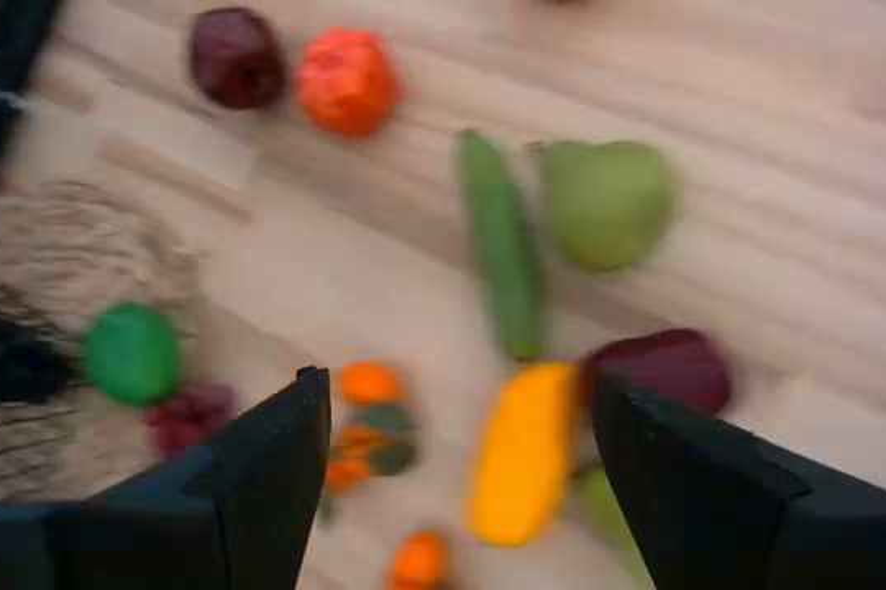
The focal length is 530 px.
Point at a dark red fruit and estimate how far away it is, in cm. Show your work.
Position in the image: (237, 64)
Opposite edges: (191, 59), (283, 59)
Size in pixels = 283 − 191 = 92 px
Physical size ≈ 6.9 cm
Distance = focal length × physical size ÷ size in pixels = 530 × 6.9 ÷ 92 = 39.8 cm
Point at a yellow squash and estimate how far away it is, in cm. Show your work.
Position in the image: (522, 474)
Opposite edges: (508, 545), (542, 365)
Size in pixels = √((542 − 508)² + (545 − 365)²) = 183 px
Physical size ≈ 10.9 cm
Distance = focal length × physical size ÷ size in pixels = 530 × 10.9 ÷ 183 = 31.6 cm
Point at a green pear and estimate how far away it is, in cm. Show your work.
Position in the image: (606, 179)
Opposite edges: (547, 206), (673, 206)
Size in pixels = 673 − 547 = 126 px
Physical size ≈ 7.1 cm
Distance = focal length × physical size ÷ size in pixels = 530 × 7.1 ÷ 126 = 29.9 cm
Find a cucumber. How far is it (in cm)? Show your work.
Position in the image: (504, 246)
Opposite edges: (475, 131), (531, 360)
Size in pixels = √((531 − 475)² + (360 − 131)²) = 236 px
Physical size ≈ 16.2 cm
Distance = focal length × physical size ÷ size in pixels = 530 × 16.2 ÷ 236 = 36.4 cm
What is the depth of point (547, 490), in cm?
31.0
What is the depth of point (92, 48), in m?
0.53
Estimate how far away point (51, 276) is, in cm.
49.8
